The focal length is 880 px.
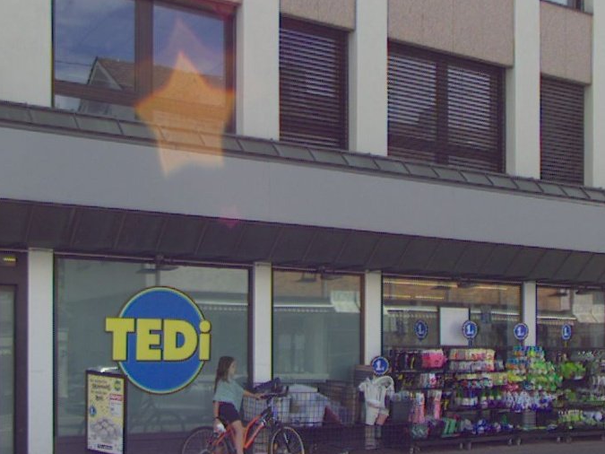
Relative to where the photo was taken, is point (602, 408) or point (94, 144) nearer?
point (94, 144)

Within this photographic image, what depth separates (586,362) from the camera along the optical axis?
15010 mm

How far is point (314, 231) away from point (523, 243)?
3.84m

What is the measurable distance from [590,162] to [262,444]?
29.7ft

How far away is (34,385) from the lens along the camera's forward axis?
10.2 meters

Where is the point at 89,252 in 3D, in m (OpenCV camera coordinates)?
(-2.63, 0.30, 10.79)

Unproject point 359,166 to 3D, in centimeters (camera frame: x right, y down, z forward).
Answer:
(74, -75, 1209)

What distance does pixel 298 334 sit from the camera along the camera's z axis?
12443 millimetres

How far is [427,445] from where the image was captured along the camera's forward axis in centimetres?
1260

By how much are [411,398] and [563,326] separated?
3.68 meters

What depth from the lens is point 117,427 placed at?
1067 centimetres

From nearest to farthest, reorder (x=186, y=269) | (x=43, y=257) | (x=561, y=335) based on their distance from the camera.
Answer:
1. (x=43, y=257)
2. (x=186, y=269)
3. (x=561, y=335)

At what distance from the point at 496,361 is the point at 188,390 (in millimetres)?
5261

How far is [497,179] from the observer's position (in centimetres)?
1356

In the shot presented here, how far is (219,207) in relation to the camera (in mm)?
10651

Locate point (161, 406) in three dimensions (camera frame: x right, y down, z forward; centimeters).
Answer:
(-182, 221, 1111)

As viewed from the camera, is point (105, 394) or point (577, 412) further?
point (577, 412)

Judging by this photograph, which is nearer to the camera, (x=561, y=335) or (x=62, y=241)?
(x=62, y=241)

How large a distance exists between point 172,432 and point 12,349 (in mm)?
2310

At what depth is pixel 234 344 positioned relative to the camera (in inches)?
465

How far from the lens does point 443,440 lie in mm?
13070

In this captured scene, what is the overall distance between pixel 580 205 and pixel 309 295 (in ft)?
15.5

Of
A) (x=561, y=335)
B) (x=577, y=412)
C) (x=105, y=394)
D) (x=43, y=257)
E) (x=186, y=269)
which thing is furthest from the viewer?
(x=561, y=335)
